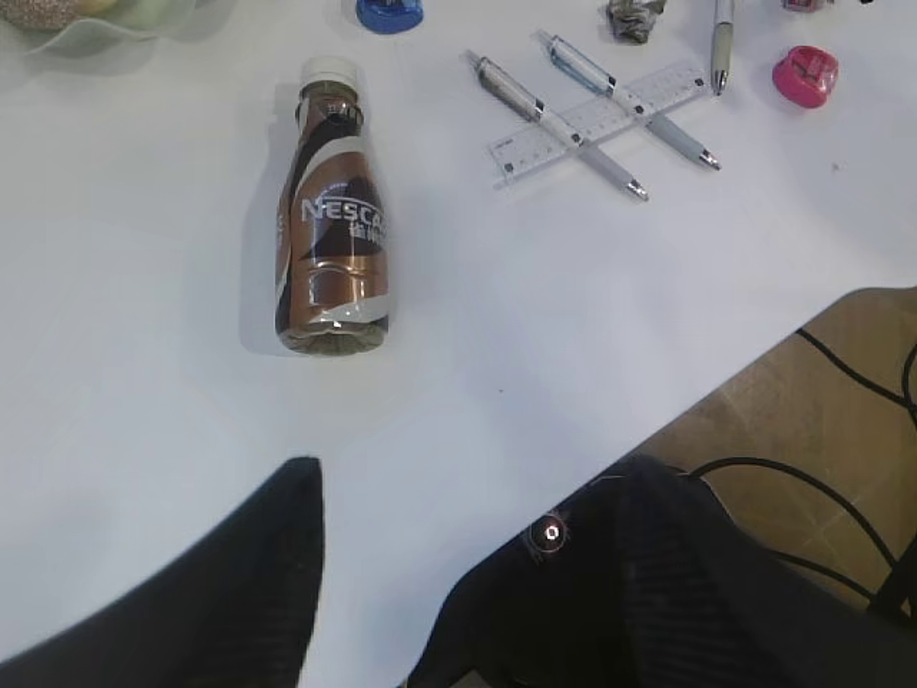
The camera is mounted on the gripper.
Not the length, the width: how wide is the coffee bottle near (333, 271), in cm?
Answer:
5.2 cm.
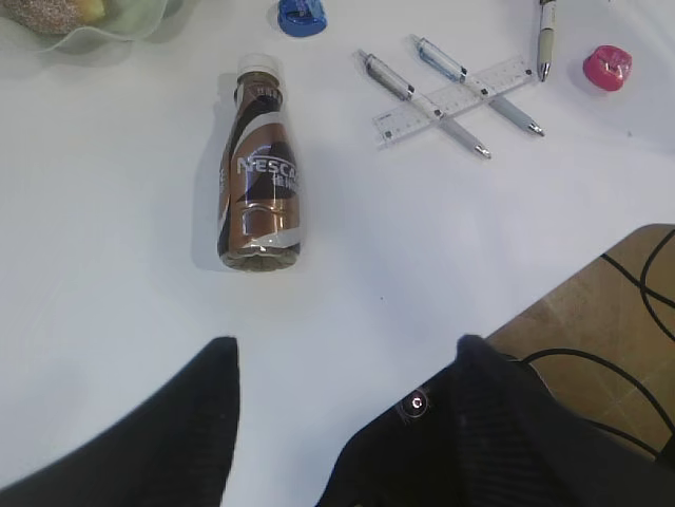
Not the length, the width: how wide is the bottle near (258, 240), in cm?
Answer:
5.1 cm.
